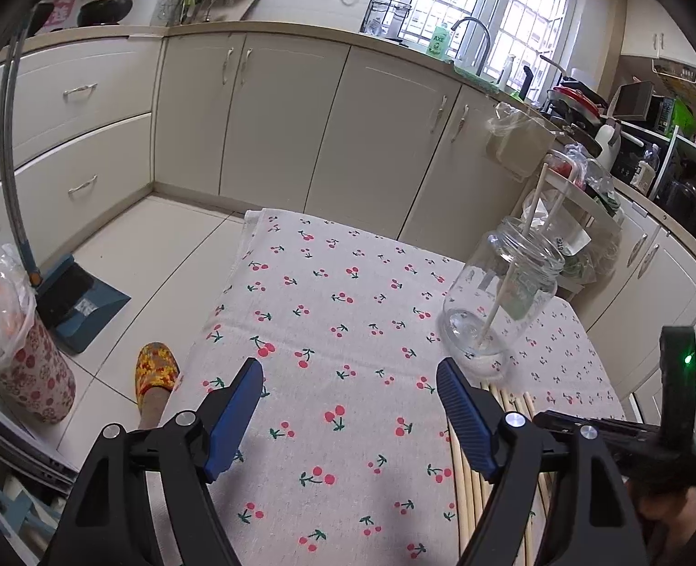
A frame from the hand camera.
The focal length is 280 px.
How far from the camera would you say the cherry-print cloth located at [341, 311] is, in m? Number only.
0.236
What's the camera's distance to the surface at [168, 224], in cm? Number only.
94.3
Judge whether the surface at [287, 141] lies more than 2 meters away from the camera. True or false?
false
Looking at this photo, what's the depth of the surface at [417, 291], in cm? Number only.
29.3
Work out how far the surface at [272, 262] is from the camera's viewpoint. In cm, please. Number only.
25.2
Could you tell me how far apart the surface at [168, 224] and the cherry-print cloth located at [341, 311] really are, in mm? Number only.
1034
